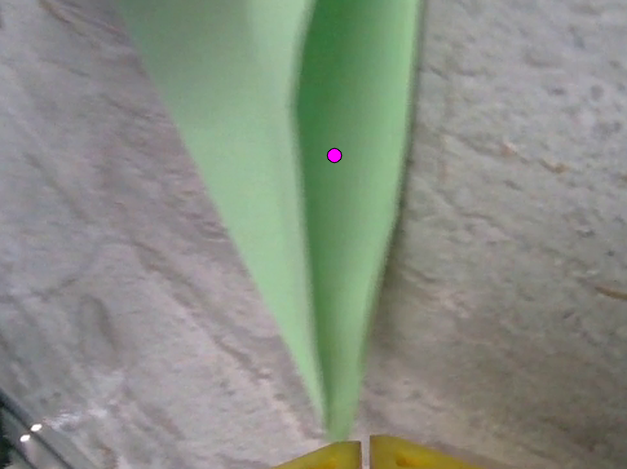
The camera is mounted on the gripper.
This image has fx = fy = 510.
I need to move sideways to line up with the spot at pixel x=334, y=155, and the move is 0.6cm left.
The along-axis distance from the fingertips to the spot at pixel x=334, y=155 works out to 1.7cm.
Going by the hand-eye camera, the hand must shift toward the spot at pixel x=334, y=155 up.
